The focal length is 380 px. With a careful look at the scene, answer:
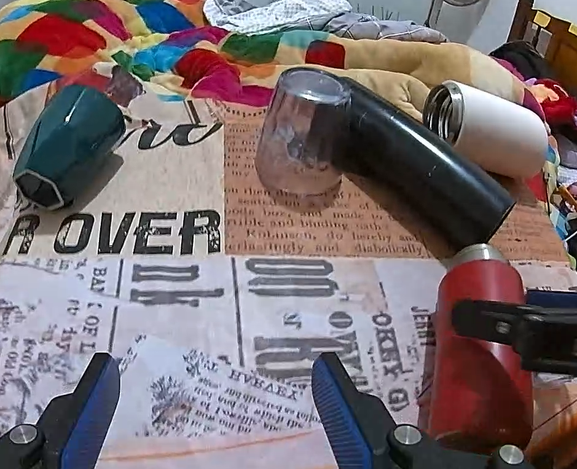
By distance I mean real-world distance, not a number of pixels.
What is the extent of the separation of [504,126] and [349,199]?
0.194 m

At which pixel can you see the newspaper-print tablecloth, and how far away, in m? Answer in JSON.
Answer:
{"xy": [155, 299], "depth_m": 0.216}

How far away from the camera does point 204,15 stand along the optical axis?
34.83 inches

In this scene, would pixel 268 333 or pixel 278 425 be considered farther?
pixel 268 333

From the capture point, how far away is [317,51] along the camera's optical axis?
0.740 metres

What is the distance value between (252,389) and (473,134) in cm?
30.4

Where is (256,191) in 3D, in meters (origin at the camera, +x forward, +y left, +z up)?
(0.294, 0.024, 0.034)

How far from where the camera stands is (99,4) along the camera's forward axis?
0.677m

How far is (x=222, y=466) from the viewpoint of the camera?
0.158 m

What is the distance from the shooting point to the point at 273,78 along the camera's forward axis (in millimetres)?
659

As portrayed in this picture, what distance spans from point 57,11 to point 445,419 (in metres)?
0.875

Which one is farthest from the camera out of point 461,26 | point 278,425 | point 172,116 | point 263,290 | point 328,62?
point 461,26

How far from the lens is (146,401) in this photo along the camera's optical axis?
0.173 m

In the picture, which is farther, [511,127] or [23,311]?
[511,127]

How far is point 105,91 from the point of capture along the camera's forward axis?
43.6 cm

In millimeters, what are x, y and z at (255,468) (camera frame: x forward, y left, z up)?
(160, 12, -115)

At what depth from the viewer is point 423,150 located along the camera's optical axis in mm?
280

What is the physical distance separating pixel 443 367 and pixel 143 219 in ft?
0.722
